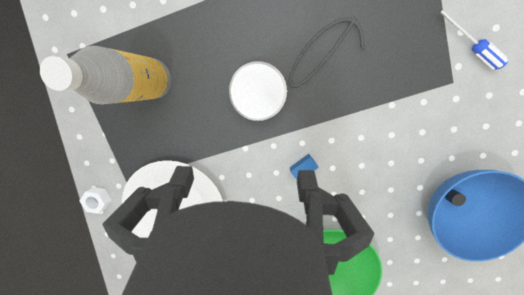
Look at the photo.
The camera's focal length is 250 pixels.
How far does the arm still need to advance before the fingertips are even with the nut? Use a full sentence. The gripper's remaining advance to be level with the nut is 19.0 cm.
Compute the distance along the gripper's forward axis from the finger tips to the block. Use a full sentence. The gripper's remaining advance to be level with the block is 19.1 cm.
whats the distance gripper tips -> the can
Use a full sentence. The gap between the jaw tips and the can is about 22.4 cm.
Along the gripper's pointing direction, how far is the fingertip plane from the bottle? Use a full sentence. In the gripper's forward direction, the gap from the tips to the bottle measures 13.3 cm.
